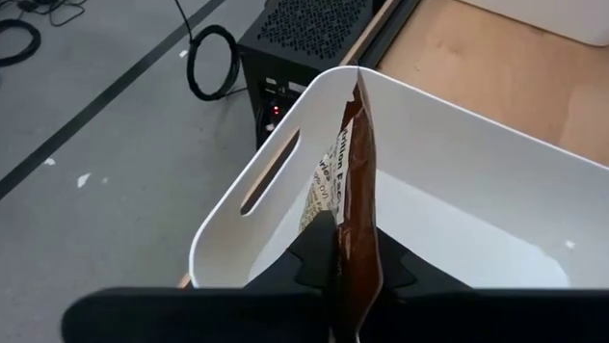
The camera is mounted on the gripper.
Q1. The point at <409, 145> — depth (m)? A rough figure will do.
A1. about 0.19 m

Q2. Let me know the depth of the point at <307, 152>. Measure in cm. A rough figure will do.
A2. about 19 cm

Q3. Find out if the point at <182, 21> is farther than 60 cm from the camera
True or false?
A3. true

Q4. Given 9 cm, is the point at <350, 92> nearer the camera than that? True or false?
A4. false

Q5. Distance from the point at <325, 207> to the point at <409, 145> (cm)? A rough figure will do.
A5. about 11 cm

